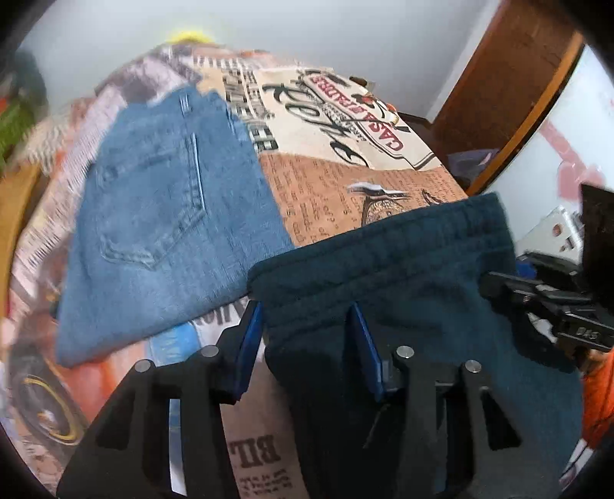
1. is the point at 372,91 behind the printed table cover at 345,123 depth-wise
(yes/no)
Yes
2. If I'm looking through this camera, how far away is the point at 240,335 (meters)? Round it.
0.09 m
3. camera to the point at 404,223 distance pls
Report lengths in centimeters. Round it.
12 cm
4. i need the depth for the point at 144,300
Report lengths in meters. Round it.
0.13 m
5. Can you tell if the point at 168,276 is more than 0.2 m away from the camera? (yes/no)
No
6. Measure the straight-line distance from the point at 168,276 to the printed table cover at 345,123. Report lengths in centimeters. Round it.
37 cm
